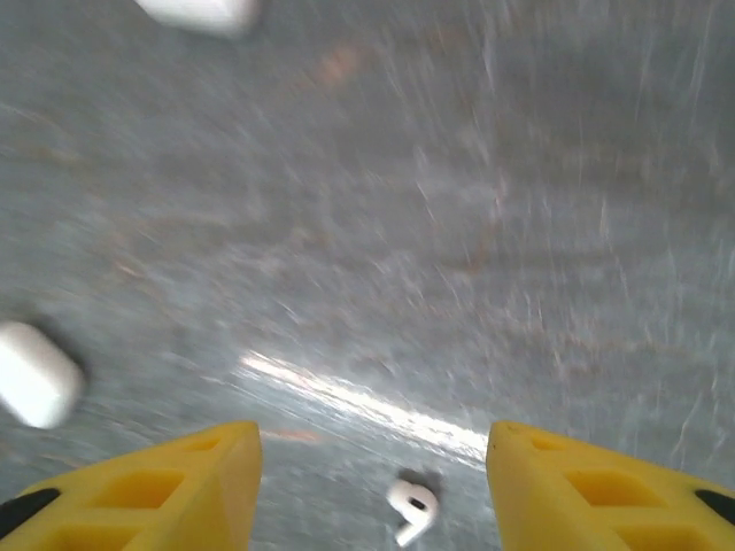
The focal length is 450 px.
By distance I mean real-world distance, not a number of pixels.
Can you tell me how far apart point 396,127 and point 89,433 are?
24.5 centimetres

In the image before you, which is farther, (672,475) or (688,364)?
(688,364)

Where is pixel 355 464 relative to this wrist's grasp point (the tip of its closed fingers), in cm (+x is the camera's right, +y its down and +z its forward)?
(-0.8, 5.5, 11.6)

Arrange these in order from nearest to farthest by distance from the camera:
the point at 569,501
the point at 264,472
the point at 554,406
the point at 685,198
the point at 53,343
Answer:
the point at 569,501
the point at 685,198
the point at 554,406
the point at 264,472
the point at 53,343

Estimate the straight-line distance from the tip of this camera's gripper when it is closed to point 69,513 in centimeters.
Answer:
5.3

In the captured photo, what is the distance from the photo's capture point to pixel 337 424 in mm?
209

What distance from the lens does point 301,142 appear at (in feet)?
0.641

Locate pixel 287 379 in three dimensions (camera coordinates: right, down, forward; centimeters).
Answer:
(-4.0, 5.1, 21.4)

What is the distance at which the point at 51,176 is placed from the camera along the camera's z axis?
0.241m

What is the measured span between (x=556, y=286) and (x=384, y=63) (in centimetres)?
11.2

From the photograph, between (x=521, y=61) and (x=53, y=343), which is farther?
(x=53, y=343)

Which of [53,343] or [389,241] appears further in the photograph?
[53,343]

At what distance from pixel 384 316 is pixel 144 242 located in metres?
0.131

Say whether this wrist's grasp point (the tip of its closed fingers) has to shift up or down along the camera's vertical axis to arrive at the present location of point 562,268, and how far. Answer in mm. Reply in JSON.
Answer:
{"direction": "up", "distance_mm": 37}

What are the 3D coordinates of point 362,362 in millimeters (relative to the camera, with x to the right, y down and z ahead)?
(-4, 40, 201)

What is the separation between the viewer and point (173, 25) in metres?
0.205

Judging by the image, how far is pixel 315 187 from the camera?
19.6 centimetres

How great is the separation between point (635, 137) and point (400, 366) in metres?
0.127

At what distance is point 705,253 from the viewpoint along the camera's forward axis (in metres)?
0.156

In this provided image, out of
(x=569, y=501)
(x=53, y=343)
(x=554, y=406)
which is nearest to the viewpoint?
(x=569, y=501)

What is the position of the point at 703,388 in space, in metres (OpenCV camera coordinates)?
(0.121, 0.043, 0.162)

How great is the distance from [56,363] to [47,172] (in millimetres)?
104

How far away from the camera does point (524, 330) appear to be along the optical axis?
17.8 cm

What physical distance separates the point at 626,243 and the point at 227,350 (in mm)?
182

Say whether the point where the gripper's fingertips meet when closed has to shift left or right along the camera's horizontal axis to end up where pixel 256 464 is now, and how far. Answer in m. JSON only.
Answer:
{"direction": "left", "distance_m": 0.024}

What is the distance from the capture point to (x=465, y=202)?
178mm

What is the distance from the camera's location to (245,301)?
0.705 ft
